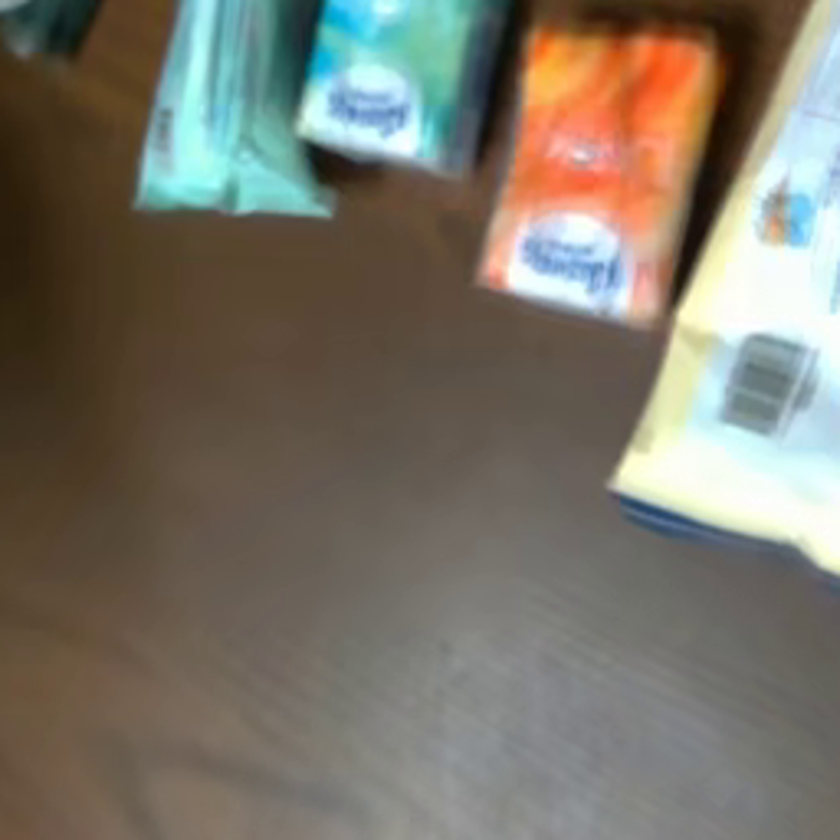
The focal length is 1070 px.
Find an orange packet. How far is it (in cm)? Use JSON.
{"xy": [618, 86], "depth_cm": 27.9}
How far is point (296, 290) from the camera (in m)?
0.357
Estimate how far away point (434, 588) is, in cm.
33.8
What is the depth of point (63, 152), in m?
0.399
